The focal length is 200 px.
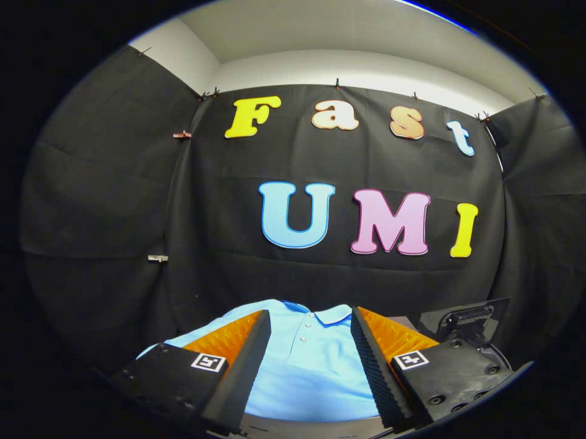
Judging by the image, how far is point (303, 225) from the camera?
812 mm

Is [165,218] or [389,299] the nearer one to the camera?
[389,299]

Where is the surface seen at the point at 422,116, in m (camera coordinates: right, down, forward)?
(0.690, -0.666, 0.758)

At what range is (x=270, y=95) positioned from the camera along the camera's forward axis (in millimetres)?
922

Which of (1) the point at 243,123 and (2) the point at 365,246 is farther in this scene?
(1) the point at 243,123

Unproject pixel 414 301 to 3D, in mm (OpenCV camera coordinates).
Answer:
(541, 431, 692)

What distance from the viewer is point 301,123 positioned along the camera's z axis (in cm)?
86.5

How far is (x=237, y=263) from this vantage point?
851 millimetres

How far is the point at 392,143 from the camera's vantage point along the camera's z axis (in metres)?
0.779

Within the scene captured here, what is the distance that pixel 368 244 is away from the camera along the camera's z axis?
2.490 ft

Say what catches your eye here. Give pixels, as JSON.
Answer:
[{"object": "light blue polo shirt", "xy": [306, 360]}, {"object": "dark raised panel", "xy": [468, 320]}]

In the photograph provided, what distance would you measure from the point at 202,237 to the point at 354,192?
75.7 cm

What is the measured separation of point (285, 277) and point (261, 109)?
3.271 ft

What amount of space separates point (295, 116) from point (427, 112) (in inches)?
30.04

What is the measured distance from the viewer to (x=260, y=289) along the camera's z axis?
81.9 centimetres

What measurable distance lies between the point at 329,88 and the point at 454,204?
0.994 m

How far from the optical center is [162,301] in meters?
0.832
